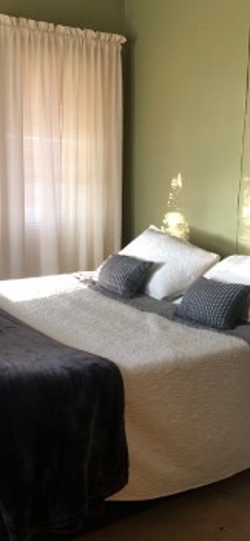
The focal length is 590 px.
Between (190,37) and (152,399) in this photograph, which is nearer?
(152,399)

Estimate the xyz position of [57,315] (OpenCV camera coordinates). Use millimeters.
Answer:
(-314, 211, 2726)

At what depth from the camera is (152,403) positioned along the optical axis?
2048mm

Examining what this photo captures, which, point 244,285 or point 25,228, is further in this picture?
point 25,228

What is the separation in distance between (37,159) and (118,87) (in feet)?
2.70

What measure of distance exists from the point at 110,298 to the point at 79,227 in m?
1.25

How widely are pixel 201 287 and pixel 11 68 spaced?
2.00 metres

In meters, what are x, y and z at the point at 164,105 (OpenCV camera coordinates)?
(0.27, -1.13, 4.07)

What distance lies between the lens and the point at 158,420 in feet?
6.78

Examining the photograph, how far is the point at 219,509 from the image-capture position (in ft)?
7.14

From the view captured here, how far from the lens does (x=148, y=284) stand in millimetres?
3208

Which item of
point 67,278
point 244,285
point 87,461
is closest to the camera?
point 87,461

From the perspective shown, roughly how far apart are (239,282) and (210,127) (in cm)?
127

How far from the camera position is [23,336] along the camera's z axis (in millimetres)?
2314

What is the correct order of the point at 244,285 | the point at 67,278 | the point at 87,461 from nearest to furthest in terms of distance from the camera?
the point at 87,461 → the point at 244,285 → the point at 67,278

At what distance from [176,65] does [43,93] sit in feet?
2.95

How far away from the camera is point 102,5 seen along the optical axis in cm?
424

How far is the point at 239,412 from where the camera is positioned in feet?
7.51

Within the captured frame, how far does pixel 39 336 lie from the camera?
7.66 feet

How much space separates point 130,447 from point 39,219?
2309mm

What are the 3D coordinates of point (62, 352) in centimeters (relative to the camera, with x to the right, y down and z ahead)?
(-23, 30, 213)

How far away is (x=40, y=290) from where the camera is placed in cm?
312

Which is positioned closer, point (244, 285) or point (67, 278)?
point (244, 285)
